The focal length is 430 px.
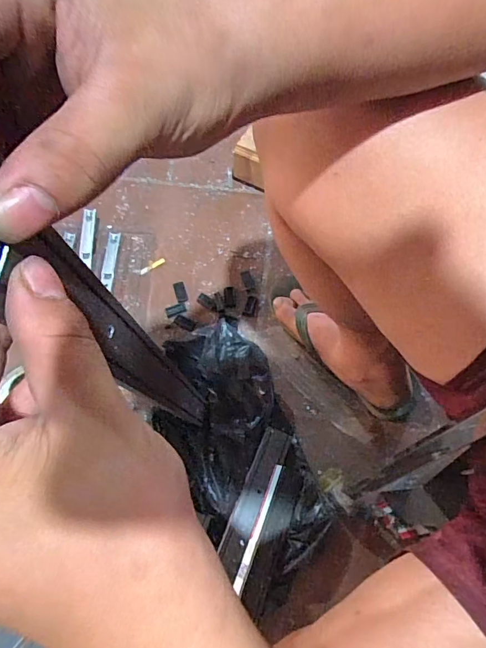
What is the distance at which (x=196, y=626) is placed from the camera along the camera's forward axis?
0.385ft

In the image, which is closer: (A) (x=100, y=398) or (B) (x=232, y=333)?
(A) (x=100, y=398)

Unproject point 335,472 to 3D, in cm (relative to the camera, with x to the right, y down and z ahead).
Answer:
(12.9, 20.6, 58.7)

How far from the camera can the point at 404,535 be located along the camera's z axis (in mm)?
568

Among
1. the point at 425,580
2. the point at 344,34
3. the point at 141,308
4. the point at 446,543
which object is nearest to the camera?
the point at 344,34

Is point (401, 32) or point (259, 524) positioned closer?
point (401, 32)

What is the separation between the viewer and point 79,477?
0.11 meters

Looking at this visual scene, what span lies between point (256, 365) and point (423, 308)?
31.0 centimetres

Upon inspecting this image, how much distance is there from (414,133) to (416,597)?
29.3 cm

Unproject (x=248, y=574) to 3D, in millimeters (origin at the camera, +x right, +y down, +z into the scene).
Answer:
(7, 315, 527)

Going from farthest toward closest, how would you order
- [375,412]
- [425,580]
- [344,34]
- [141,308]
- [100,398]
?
[141,308] > [375,412] > [425,580] > [344,34] > [100,398]

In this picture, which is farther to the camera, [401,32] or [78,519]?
[401,32]

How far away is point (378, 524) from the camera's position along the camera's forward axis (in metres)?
0.58

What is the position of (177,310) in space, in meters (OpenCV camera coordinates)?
(-0.106, -0.021, 0.703)

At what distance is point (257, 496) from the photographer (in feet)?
1.90

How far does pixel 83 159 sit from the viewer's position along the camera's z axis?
13.0 centimetres

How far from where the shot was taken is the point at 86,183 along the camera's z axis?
133 mm

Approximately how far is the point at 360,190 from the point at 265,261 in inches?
17.96

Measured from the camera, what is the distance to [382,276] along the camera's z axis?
1.069ft

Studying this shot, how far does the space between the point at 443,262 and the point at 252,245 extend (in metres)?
0.48

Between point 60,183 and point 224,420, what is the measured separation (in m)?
0.52

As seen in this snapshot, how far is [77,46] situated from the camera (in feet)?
0.45

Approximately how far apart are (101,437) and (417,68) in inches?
9.22
